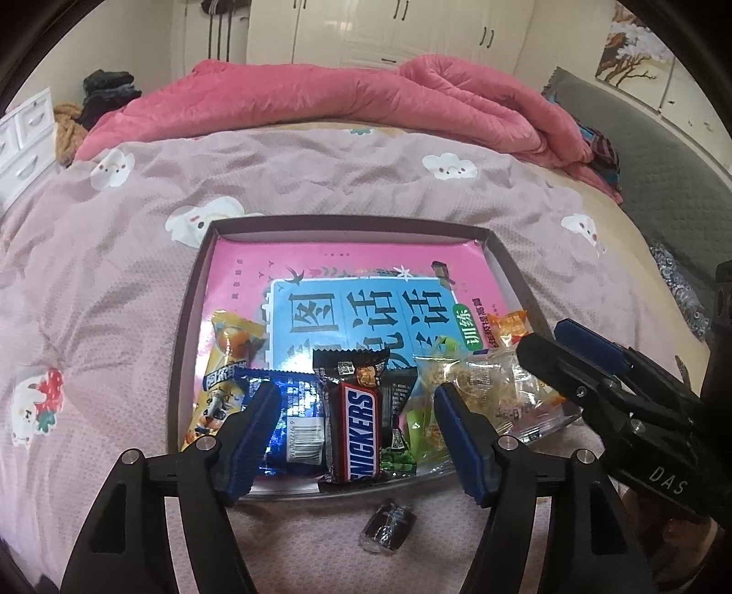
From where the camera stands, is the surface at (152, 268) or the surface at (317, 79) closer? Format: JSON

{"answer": "surface at (152, 268)"}

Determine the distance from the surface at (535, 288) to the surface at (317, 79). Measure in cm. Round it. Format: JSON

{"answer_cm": 62}

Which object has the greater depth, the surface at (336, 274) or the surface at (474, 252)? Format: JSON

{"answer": "surface at (474, 252)"}

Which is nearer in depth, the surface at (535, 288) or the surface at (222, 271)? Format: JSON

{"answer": "surface at (222, 271)"}

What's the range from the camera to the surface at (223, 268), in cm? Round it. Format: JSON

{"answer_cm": 23}

